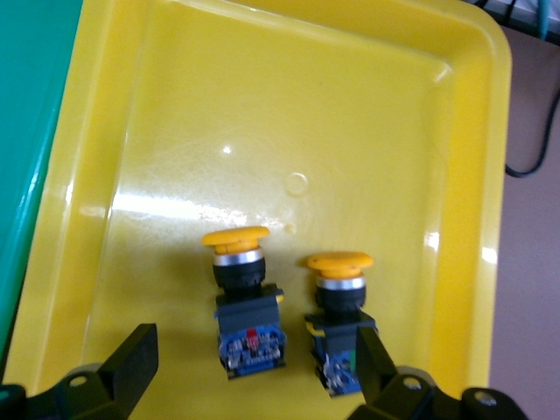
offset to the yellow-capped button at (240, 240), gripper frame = 12 millimetres left; 42 millimetres up; 23 millimetres forward
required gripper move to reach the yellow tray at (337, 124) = 49 millimetres right; 110 millimetres up; 79 millimetres forward
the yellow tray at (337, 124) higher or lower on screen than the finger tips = higher
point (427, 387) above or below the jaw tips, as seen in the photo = below
